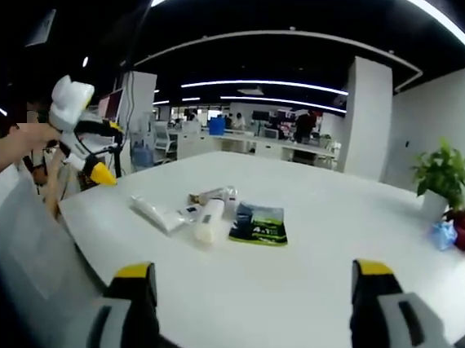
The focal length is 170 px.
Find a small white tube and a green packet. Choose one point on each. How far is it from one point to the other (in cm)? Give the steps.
Small white tube: pixel (210, 216), depth ≈ 31.2 cm
Green packet: pixel (258, 225), depth ≈ 36.8 cm
Gap in the image plane ≈ 9.4 cm
Depth gap = 36.8 - 31.2 = 5.6 cm
Straight-line distance = √(gap in the image plane² + depth gap²) = √(9.4² + 5.6²) = 10.9 cm
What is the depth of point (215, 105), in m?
5.177
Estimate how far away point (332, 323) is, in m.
0.150
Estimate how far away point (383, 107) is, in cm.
188.8
